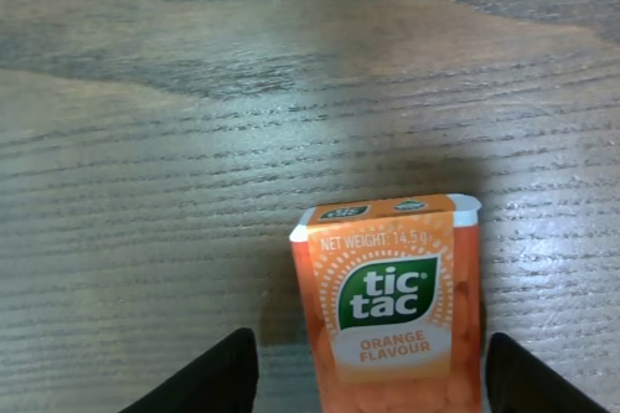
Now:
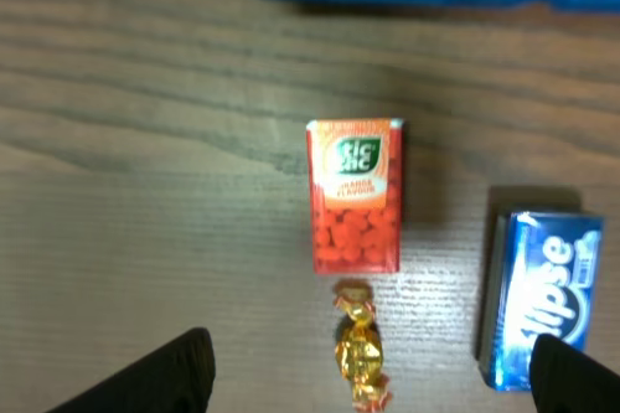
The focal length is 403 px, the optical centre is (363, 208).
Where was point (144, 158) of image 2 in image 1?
[321, 60]
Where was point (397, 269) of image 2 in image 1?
out of view
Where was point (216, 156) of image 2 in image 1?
[467, 32]
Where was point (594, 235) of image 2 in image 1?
out of view
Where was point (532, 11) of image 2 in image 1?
out of view
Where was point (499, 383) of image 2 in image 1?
out of view
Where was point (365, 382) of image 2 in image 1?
out of view
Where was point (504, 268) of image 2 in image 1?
out of view
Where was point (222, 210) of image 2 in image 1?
[484, 141]
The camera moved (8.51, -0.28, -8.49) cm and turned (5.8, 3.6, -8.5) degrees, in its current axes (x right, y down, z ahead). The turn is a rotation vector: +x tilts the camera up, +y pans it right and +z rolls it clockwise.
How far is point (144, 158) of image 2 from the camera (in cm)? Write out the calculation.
In image 1: (321, 60)
Lens distortion: small
With the camera's turn undone = (321, 60) rotated by (-5.8, -3.6, 8.5) degrees = (316, 98)
Shift in x = 316 - 144 = 172 px
Pixels from centre = 316 - 363 = -47 px
Depth = (focal length · move right - pixels from centre · move ahead) / shift = (403 · 8.51 - (-47) · (-8.49)) / 172 = (3429.53 - 399.03) / 172 = 3030.5 / 172 = 17.6 cm
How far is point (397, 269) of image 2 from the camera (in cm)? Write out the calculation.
In image 1: out of view, so can't triangulate
Depth by eye ≈ 17.0 cm
